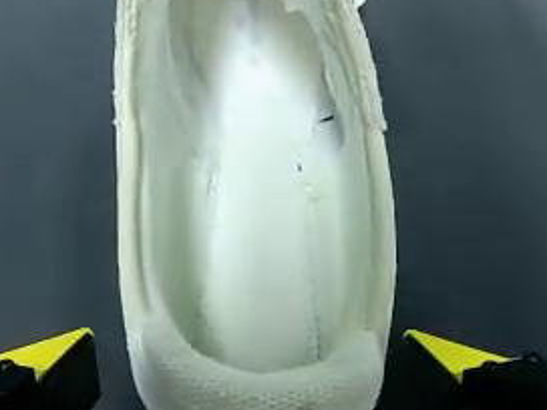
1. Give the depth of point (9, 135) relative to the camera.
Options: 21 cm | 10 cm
21 cm
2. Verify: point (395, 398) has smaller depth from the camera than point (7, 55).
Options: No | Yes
Yes
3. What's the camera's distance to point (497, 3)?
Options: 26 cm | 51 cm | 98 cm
26 cm
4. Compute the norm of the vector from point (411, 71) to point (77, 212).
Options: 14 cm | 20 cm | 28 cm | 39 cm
20 cm
